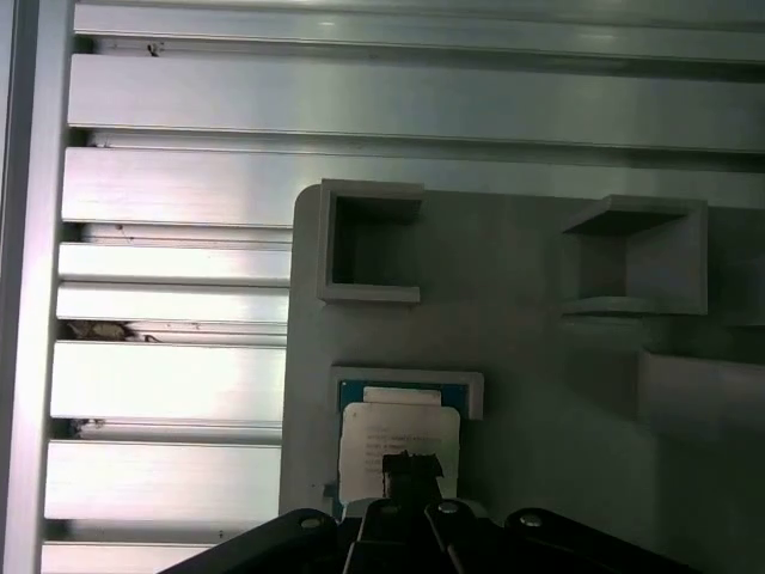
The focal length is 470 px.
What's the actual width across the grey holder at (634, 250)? roughly 5.0 cm
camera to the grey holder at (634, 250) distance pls Depth: 18.5 cm.
